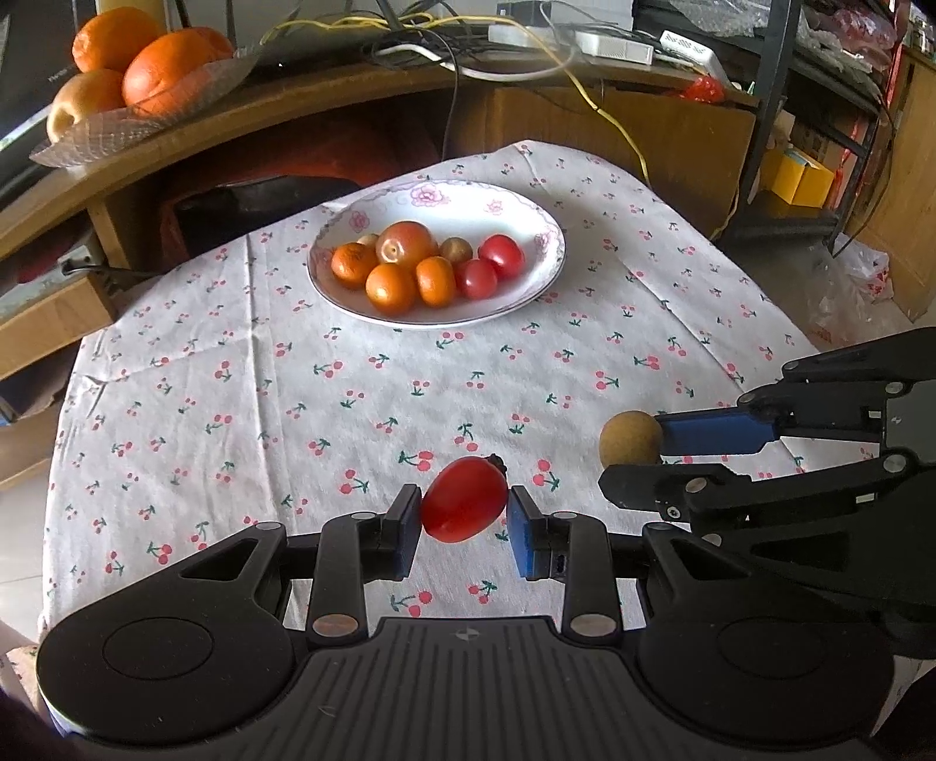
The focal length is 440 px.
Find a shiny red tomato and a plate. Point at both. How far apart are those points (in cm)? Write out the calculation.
Shiny red tomato: pixel (466, 497), depth: about 14.6 cm
Plate: pixel (469, 209), depth: about 34.5 cm
Difference across the image: about 19.0 cm
Depth difference = 34.5 - 14.6 = 19.9 cm
Distance = sqrt(difference across the image^2 + depth difference^2) = sqrt(19.0^2 + 19.9^2) = 27.5 cm
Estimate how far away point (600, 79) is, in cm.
37.7
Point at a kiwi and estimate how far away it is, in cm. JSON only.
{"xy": [632, 437], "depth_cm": 16.1}
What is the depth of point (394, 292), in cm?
26.1
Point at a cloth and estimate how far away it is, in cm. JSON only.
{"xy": [232, 403], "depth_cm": 24.9}
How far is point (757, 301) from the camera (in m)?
0.302
